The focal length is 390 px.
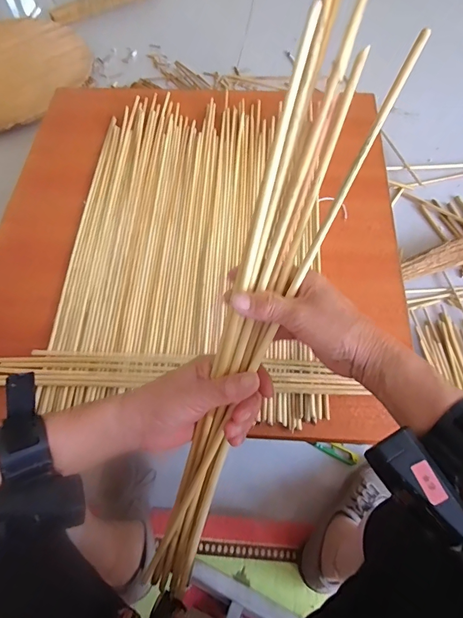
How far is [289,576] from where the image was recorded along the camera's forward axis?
67.3 cm

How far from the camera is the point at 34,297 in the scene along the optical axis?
0.627m

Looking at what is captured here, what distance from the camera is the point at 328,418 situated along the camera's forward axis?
0.541 meters

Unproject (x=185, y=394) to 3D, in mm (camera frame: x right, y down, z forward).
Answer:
(-41, 75, 352)

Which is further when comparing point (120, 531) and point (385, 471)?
point (120, 531)

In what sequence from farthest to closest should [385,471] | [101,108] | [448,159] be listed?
[448,159]
[101,108]
[385,471]

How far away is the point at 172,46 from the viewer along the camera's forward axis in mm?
1411

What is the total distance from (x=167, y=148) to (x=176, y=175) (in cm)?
7.4

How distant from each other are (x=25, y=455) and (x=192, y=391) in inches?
5.50

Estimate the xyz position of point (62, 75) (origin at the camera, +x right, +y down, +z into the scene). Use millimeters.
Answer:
(-522, -721, 1165)

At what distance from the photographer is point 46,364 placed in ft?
1.916

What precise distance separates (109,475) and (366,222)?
0.636 m

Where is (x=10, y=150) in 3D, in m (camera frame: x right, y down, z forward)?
(-0.660, -0.473, 1.147)

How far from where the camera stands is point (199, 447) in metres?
0.392

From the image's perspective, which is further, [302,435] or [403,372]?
[302,435]

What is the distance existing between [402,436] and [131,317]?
441mm

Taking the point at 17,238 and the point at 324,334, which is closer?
the point at 324,334

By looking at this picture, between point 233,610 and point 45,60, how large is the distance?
148.8cm

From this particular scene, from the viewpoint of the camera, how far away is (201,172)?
723 mm

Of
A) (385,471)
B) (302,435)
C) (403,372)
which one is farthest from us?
(302,435)

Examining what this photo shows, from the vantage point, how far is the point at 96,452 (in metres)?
0.350

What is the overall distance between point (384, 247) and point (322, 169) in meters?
0.368

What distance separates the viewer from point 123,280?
63.7 centimetres
